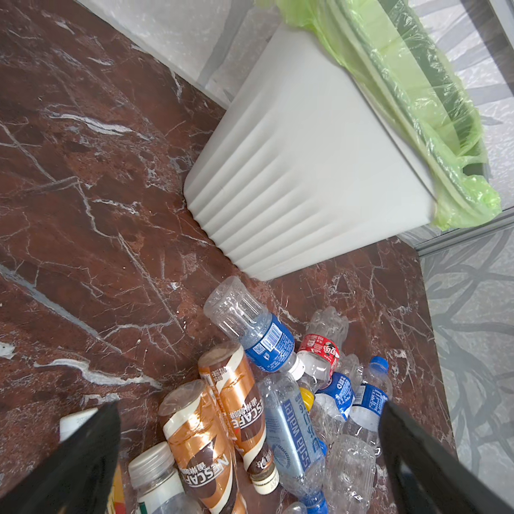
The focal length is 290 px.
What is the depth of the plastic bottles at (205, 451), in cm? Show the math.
True size ≈ 5.7 cm
Opposite edges: (175, 463), (231, 442)
Size in the image = sqrt((231 - 175)^2 + (463 - 442)^2) = 60 px
Depth = focal length * true size / size in the image = 290 * 5.7 / 60 = 27.6 cm
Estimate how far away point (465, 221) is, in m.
0.242
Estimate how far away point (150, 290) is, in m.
0.362
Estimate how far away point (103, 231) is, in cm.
35.0
